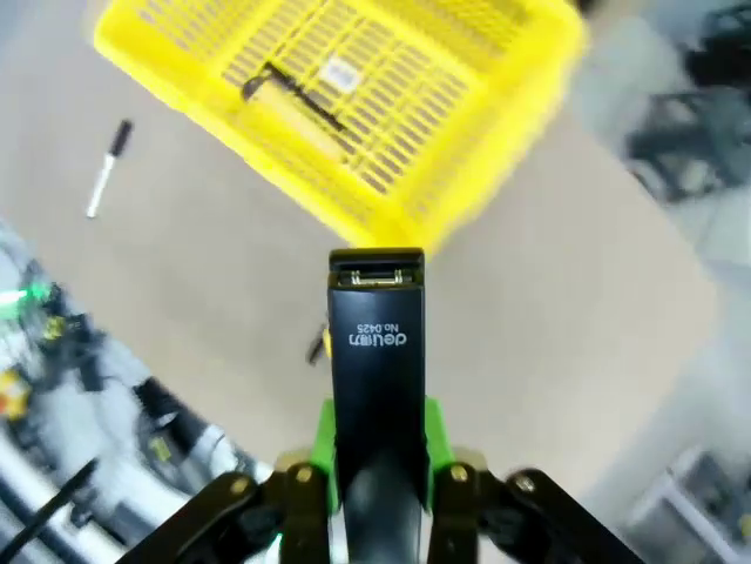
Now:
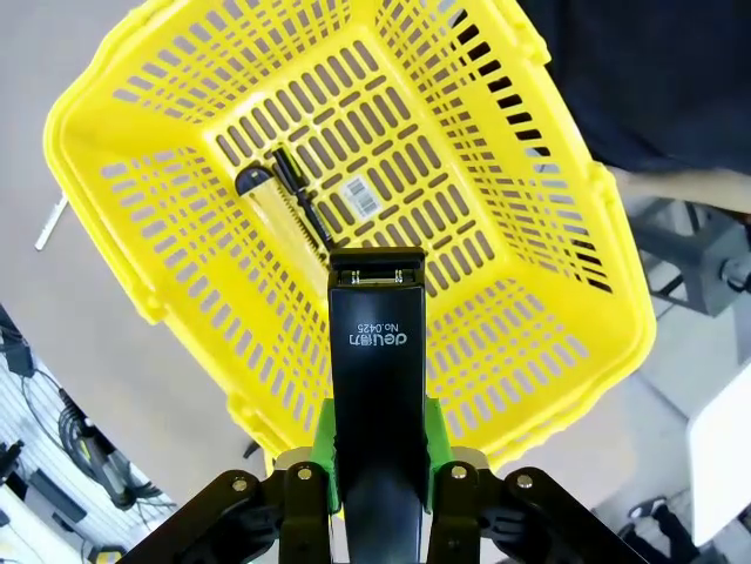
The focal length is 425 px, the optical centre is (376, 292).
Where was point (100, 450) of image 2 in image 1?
[177, 446]
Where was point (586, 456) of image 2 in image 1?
[655, 280]
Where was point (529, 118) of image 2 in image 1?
out of view
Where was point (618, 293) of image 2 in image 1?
[534, 7]
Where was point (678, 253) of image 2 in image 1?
[690, 136]
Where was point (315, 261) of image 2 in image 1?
[319, 133]
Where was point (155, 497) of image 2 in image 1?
hidden
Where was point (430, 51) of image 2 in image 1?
out of view
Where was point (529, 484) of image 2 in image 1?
on the gripper
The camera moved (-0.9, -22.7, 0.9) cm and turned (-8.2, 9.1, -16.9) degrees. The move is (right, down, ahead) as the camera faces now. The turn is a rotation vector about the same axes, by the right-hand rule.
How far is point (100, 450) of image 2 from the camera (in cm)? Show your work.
Match in image 1: (177, 446)
Lens distortion: too large to triangulate
Depth ≈ 59.3 cm
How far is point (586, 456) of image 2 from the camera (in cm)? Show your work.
Match in image 1: (655, 280)
Lens distortion: too large to triangulate
Depth ≈ 52.9 cm
